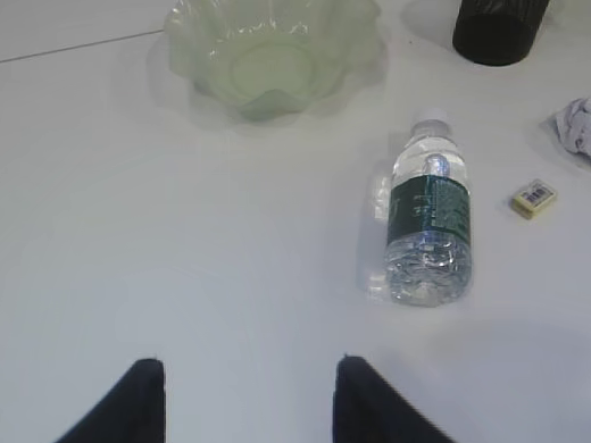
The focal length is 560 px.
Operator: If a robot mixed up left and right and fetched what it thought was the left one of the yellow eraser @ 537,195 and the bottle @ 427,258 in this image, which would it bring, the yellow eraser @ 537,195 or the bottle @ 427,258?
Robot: the yellow eraser
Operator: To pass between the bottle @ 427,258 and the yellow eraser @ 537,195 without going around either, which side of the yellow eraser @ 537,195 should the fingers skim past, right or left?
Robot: left
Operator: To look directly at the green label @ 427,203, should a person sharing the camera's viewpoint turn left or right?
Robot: right
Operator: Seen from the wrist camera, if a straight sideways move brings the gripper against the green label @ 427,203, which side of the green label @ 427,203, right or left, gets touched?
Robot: left
